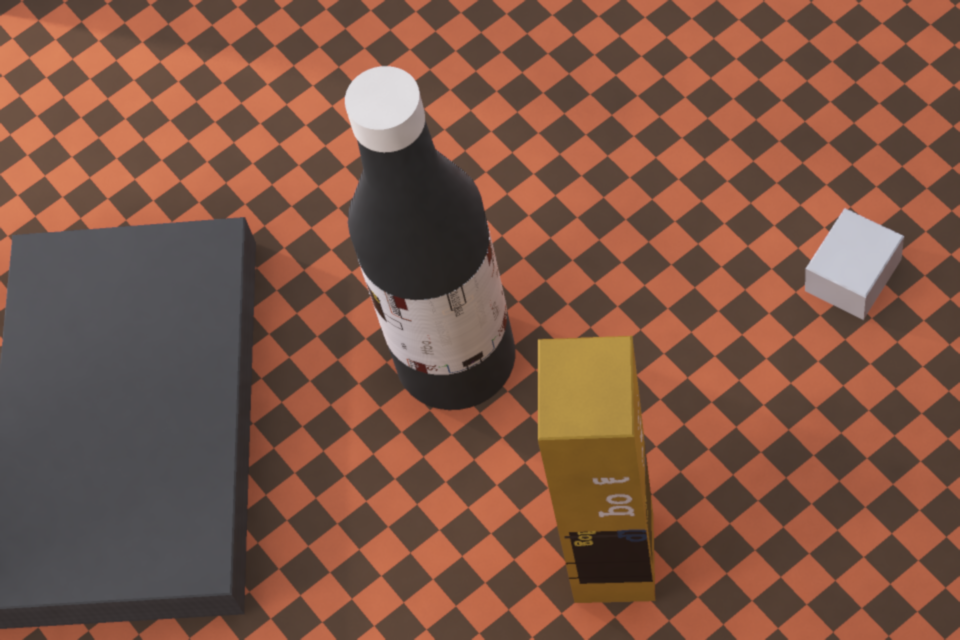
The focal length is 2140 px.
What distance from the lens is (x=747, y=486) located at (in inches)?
39.67

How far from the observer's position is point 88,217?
1.12 m

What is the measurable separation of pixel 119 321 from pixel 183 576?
0.14m

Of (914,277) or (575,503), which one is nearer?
(575,503)

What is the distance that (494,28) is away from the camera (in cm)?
114.5

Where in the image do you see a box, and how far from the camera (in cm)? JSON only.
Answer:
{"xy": [126, 423], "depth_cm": 103.0}

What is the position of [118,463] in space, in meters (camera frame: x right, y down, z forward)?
(-0.172, 0.068, 1.020)

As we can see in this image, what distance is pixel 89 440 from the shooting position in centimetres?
102.8

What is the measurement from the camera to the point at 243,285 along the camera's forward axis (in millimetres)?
1060

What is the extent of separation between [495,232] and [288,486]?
168 millimetres

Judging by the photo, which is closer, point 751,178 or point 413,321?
point 413,321

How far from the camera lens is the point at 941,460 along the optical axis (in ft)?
3.29

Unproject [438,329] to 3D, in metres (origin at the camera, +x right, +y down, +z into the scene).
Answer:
(-0.019, 0.004, 0.968)

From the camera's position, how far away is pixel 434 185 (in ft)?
2.94

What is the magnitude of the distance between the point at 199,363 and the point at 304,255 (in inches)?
3.52

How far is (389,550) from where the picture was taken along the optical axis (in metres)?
1.01

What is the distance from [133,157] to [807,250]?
1.171ft

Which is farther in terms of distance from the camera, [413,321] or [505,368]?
[505,368]
